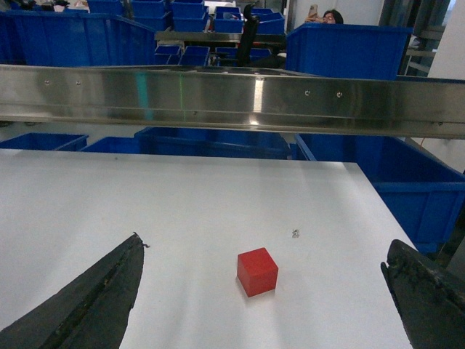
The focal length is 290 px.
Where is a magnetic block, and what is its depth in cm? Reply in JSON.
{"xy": [258, 271], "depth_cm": 31.4}
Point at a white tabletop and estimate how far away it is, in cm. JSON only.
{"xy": [110, 197], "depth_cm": 48.6}
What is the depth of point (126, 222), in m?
0.431
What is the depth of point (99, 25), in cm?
92.3
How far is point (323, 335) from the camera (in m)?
0.287
